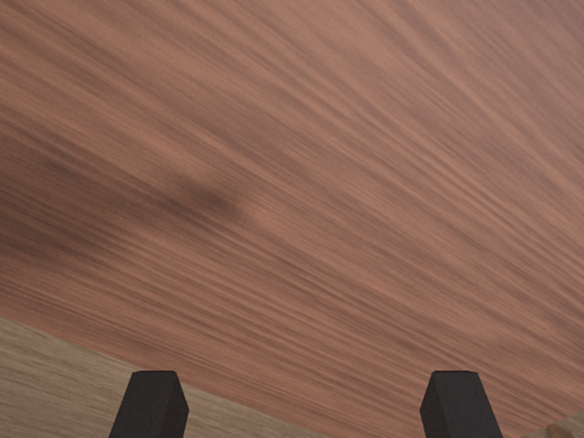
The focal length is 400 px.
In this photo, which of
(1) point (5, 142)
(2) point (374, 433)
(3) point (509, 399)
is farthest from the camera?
(2) point (374, 433)

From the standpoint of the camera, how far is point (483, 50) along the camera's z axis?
0.159m

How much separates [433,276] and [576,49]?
0.130 m

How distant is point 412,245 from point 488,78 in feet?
0.305

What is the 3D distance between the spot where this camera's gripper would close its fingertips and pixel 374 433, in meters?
0.286

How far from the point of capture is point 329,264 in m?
0.230

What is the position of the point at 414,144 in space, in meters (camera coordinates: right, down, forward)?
(0.057, -0.034, 0.184)

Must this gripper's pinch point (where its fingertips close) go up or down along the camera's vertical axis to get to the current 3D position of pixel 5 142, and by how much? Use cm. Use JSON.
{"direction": "up", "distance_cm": 8.4}

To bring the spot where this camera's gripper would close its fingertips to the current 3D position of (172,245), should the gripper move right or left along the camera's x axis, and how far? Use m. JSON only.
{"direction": "left", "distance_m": 0.071}

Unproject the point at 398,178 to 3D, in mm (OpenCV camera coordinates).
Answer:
(52, -20, 195)

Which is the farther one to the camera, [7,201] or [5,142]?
[7,201]

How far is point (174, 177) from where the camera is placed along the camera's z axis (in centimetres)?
19.8

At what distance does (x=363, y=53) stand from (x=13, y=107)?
156 millimetres

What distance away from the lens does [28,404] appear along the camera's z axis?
6.512ft

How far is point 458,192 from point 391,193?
33 millimetres

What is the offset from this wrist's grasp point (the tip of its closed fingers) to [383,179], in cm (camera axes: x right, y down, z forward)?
(4.2, -6.7, 8.3)

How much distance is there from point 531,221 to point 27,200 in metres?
0.265

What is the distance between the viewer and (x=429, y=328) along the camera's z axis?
0.263m

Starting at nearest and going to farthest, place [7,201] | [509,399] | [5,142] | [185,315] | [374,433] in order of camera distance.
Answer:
1. [5,142]
2. [7,201]
3. [185,315]
4. [509,399]
5. [374,433]

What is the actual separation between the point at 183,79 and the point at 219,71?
16 millimetres

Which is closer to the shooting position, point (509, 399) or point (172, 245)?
point (172, 245)

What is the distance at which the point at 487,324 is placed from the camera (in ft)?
0.848

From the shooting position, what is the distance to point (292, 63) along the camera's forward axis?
164 mm

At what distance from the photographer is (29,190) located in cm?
20.5

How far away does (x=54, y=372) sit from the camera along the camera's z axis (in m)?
1.806

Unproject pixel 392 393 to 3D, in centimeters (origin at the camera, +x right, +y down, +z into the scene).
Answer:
(7.9, 13.7, 31.1)
